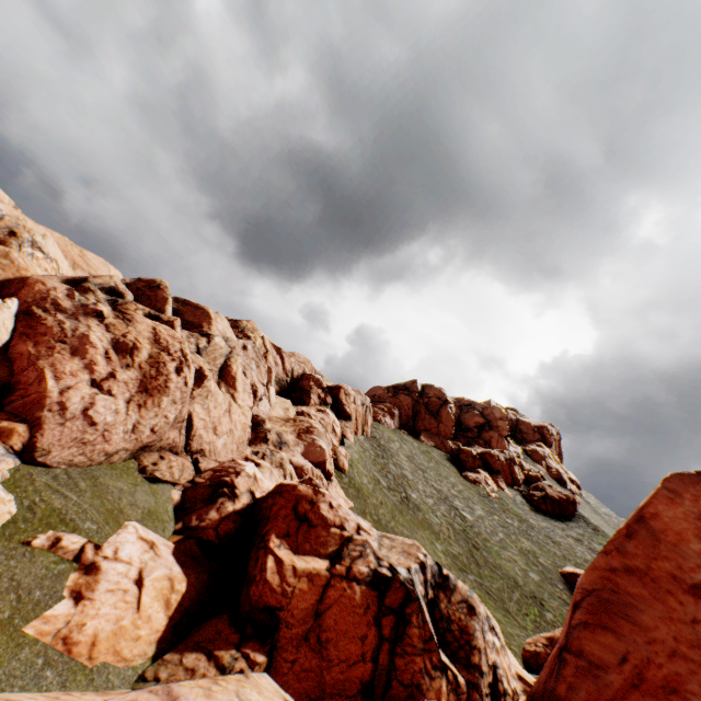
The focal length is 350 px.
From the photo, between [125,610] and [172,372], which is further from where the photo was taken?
[172,372]

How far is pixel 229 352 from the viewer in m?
22.8

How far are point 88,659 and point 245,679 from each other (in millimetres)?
4382

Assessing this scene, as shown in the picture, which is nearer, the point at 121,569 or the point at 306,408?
the point at 121,569

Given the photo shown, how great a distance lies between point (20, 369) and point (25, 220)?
2652 inches

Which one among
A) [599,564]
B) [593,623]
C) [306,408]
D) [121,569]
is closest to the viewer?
[121,569]

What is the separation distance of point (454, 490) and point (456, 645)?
120 feet

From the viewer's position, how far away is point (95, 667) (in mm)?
8109

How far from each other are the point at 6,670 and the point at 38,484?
15.3 feet

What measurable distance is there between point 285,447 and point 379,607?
16542 millimetres

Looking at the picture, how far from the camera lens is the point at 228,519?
13.4 m

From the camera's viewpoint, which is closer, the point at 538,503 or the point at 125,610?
the point at 125,610

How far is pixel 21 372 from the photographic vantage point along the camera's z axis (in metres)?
12.0

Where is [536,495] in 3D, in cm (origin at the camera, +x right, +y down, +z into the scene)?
(2879, 2250, 5434)

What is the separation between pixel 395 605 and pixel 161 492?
31.2 ft

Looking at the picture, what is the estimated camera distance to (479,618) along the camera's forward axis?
42.7ft

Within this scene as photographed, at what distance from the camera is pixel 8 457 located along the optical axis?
10.3 m

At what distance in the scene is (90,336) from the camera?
13.8 metres

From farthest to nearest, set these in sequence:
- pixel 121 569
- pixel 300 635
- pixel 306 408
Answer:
pixel 306 408 → pixel 300 635 → pixel 121 569

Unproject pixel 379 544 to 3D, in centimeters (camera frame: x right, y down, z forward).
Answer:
(115, 772, 1391)

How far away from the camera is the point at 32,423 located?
36.2ft

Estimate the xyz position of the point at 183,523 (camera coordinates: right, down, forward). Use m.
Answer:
(-6.23, 6.44, 13.08)

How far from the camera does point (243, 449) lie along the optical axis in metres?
21.6
